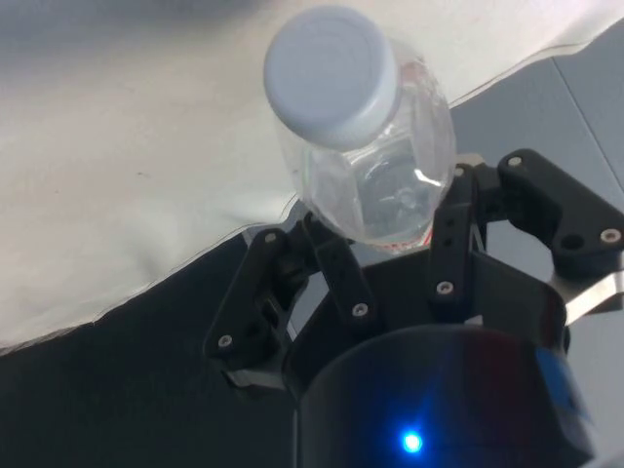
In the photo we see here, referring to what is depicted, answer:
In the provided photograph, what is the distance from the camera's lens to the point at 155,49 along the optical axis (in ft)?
0.823

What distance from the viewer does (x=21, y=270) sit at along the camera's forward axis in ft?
1.578

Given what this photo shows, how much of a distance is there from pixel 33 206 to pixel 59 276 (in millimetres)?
216

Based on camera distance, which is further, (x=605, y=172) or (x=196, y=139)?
(x=605, y=172)

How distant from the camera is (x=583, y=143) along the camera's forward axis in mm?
1137

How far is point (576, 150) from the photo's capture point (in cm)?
114.5

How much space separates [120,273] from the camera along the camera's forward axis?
2.228ft

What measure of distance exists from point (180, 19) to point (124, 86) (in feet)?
0.158

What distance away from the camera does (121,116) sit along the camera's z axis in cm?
29.7

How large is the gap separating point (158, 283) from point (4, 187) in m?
0.561

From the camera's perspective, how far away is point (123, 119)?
0.987 ft

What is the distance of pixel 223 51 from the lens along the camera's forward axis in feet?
0.920

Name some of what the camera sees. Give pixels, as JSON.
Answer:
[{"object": "cap", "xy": [331, 72]}]

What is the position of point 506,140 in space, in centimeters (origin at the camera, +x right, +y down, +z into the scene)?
(39.1, -21.1, 121.1)

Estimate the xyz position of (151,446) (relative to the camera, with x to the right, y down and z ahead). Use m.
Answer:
(-0.250, 0.311, 0.921)

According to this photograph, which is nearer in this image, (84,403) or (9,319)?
(9,319)

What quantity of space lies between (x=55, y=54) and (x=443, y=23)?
251 millimetres
